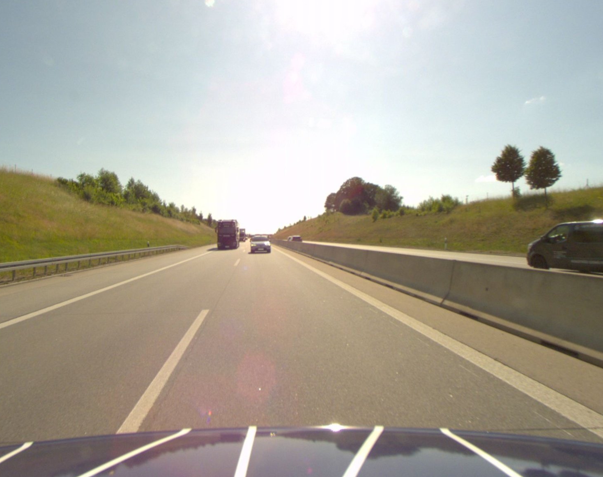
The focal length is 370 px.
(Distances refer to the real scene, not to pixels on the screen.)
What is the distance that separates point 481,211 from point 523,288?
42.5m

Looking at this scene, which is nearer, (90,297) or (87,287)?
(90,297)

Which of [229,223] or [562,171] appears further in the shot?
[229,223]

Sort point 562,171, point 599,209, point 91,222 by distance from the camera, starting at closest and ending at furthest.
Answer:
1. point 599,209
2. point 91,222
3. point 562,171

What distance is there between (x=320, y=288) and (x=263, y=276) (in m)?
4.02

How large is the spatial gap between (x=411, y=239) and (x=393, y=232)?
36.6ft

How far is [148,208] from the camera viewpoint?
6765 cm

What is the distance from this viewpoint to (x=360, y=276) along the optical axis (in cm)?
1412

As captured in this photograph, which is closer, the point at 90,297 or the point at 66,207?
the point at 90,297

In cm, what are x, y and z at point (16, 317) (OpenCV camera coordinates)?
(-646, 178, 763)

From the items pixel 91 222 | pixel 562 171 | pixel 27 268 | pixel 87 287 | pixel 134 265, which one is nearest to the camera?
pixel 87 287

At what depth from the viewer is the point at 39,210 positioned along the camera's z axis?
27228 millimetres

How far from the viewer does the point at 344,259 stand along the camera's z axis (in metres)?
17.4

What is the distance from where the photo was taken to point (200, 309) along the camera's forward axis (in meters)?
8.31

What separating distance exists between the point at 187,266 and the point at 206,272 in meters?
4.52

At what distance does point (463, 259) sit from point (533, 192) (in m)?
23.5

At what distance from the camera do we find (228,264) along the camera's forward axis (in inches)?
849

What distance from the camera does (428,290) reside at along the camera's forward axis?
361 inches

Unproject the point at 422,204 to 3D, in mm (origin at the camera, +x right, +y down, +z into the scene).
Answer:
(21728, -6279, 73231)

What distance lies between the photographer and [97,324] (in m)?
6.94

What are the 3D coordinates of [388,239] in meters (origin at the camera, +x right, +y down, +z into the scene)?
(12.45, 0.25, 58.54)

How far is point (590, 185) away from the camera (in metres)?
37.0

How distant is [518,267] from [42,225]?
28.2 meters
